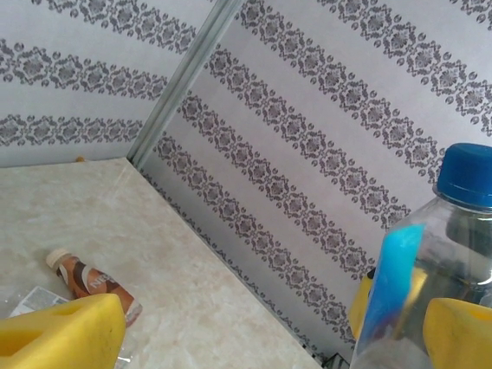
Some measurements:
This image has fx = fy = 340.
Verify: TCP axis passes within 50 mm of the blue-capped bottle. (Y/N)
N.
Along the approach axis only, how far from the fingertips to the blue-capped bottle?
Roughly 56 mm.
